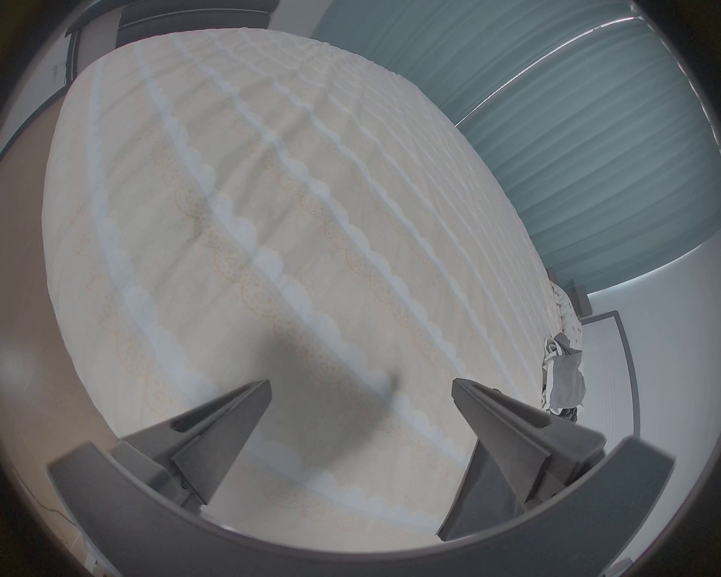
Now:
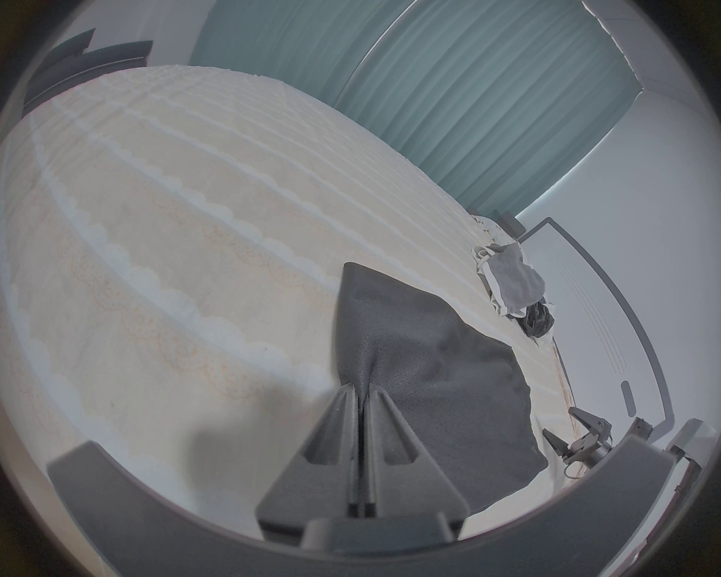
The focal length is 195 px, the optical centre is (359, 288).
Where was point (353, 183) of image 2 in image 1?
[499, 286]
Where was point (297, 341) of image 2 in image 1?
[469, 443]
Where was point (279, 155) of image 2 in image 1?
[466, 255]
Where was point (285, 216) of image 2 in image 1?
[475, 347]
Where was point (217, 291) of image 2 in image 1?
[450, 420]
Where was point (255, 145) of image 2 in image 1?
[452, 240]
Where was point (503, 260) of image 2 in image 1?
[565, 365]
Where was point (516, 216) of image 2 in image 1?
[588, 295]
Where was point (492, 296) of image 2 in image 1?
[544, 391]
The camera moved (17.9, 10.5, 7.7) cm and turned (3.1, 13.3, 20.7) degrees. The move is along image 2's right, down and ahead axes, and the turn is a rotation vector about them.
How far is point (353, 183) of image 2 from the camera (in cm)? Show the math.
In image 1: (499, 286)
Lens distortion: too large to triangulate
Estimated depth ≈ 29.4 cm
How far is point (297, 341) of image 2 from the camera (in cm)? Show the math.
In image 1: (469, 443)
Lens distortion: too large to triangulate
Estimated depth ≈ 11.4 cm
